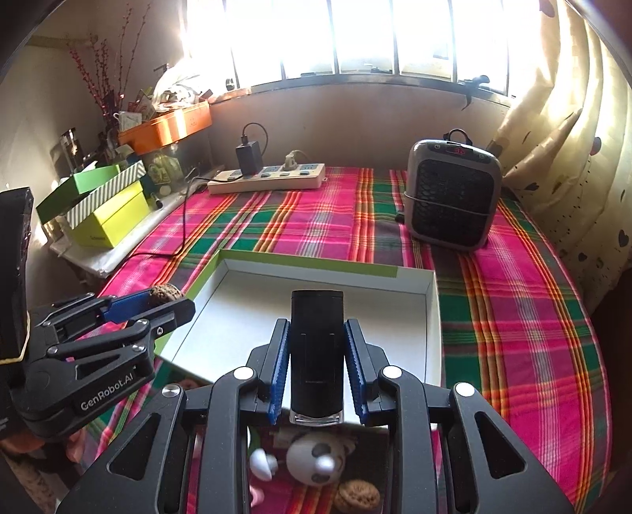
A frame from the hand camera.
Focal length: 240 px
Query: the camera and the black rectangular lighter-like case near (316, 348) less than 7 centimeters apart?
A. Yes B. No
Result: B. No
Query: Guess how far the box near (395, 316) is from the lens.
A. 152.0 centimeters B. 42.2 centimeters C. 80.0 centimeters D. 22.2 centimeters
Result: D. 22.2 centimeters
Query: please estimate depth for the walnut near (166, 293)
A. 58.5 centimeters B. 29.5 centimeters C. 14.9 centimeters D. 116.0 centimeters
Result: C. 14.9 centimeters
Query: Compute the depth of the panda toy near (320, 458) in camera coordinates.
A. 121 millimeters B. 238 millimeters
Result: A. 121 millimeters
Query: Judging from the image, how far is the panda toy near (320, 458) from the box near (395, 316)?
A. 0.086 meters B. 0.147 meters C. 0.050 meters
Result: B. 0.147 meters
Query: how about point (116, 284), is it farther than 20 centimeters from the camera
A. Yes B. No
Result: A. Yes
